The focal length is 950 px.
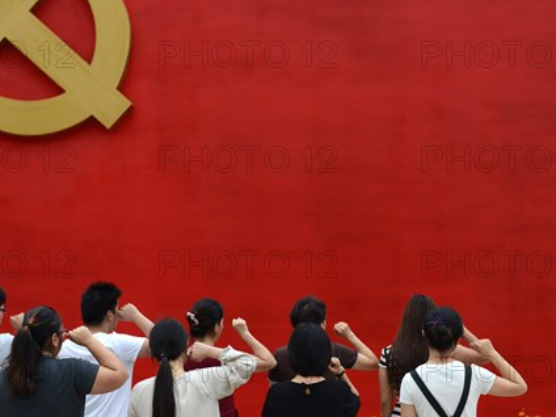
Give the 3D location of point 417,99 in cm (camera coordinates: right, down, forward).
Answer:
(105, -83, 716)

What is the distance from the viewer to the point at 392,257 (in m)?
7.13

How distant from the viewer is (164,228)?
7136 millimetres

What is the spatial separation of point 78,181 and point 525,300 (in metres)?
3.46

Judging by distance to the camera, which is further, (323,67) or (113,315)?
(323,67)

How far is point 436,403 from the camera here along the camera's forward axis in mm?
3513

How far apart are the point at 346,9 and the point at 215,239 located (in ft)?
6.56

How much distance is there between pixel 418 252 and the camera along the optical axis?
712 centimetres

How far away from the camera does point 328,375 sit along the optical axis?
3.69 meters

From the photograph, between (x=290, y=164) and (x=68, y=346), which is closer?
(x=68, y=346)

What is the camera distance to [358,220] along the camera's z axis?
7137 millimetres

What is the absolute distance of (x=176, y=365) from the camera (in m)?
3.54

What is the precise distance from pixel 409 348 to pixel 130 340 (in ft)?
3.85

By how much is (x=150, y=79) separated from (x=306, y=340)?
404 centimetres

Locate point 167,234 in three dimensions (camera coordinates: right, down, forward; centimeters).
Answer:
(-83, 19, 713)

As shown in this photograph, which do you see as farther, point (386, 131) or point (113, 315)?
point (386, 131)

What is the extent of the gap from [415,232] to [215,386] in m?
3.88

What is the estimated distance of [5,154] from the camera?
7.15m

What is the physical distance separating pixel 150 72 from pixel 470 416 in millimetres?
4377

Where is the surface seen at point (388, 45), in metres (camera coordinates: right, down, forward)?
(0.84, -1.24, 7.19)

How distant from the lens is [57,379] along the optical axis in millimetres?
3378
